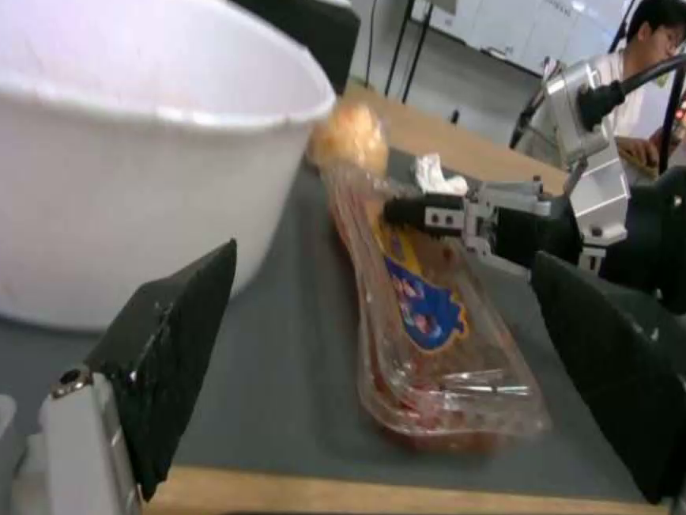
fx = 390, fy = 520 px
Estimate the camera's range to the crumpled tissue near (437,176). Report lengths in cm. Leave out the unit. 42.4
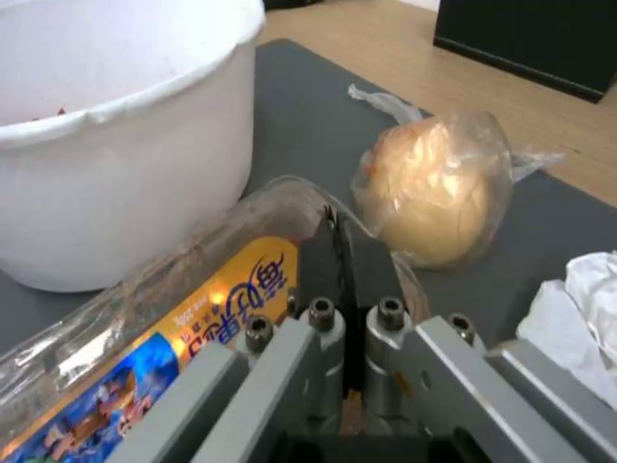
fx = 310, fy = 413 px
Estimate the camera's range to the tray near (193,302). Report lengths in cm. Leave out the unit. 14.8
